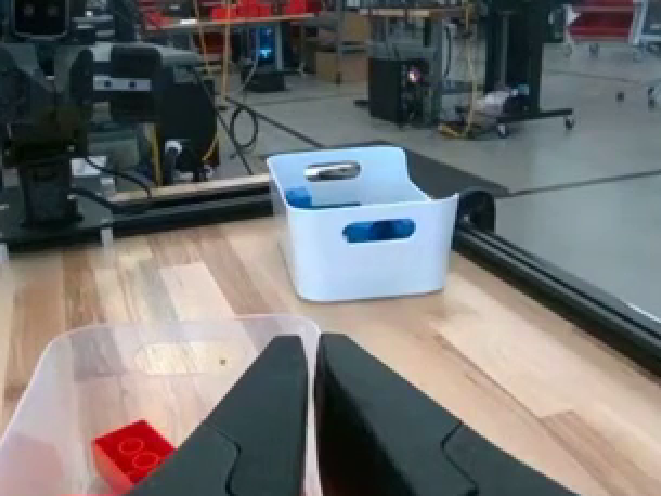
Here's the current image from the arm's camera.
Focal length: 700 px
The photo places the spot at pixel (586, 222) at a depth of 3.4 m.
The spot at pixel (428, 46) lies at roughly 4.9 m from the camera.
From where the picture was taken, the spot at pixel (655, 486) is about 0.4 m away.
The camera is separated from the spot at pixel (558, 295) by 0.6 m.
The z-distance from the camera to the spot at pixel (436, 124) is 5.0 m.
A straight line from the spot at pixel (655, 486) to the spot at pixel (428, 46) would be 4.8 m long.
